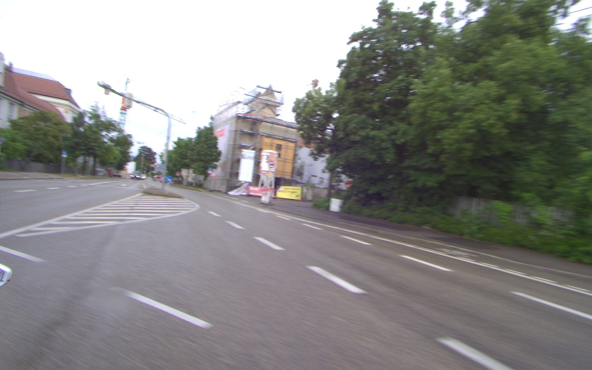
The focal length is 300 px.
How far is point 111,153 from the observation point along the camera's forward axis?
206 ft

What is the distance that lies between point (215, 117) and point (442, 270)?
185ft

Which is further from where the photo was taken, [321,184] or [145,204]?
[321,184]

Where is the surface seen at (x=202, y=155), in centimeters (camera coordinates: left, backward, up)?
(1401, -4480, 537)

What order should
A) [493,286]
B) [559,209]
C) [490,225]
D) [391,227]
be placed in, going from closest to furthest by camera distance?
[493,286] → [559,209] → [490,225] → [391,227]

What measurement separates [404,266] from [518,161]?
12.5 meters

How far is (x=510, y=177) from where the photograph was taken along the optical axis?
14.9 m

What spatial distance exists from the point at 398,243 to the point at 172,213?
28.9ft

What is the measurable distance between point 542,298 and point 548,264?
5.91 meters

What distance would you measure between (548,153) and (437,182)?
5593mm

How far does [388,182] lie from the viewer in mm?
22832

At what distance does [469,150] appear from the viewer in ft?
43.2

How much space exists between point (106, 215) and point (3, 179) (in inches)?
603

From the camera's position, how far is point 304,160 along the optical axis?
166ft

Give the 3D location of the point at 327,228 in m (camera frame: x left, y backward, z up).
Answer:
(-1.36, -13.89, -1.57)

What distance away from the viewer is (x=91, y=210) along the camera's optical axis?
9.94 meters

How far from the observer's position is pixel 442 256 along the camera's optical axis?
33.2ft

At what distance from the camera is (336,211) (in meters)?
25.3

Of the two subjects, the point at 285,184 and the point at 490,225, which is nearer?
the point at 490,225

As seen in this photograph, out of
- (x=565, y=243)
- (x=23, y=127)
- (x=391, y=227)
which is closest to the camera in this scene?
(x=565, y=243)

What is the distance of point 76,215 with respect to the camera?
8.65m

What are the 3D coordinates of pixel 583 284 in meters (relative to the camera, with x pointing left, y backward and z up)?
(-7.70, -8.19, -2.37)

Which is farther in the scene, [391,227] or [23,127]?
[23,127]
